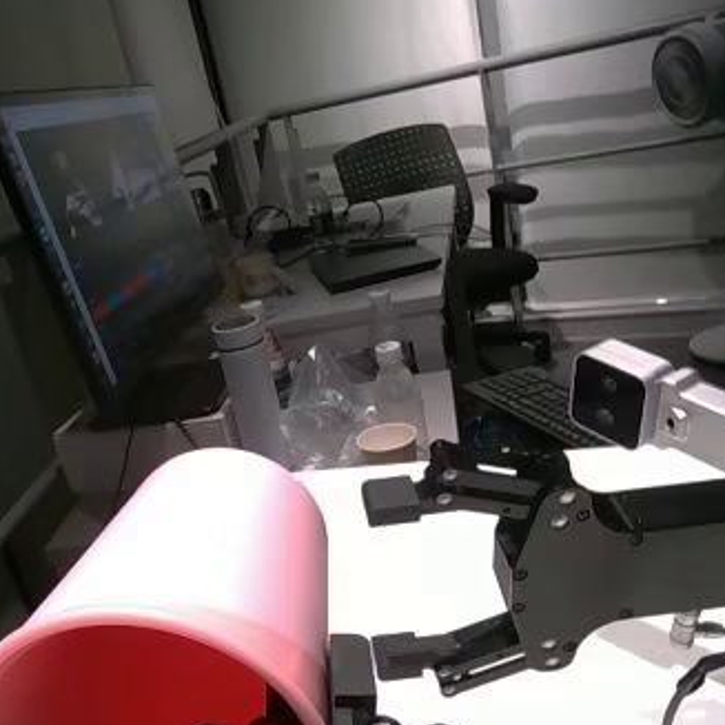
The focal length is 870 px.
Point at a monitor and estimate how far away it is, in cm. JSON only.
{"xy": [85, 160], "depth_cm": 113.2}
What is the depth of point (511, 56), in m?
2.722
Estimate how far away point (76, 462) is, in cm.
127.8
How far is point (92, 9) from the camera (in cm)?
221.9
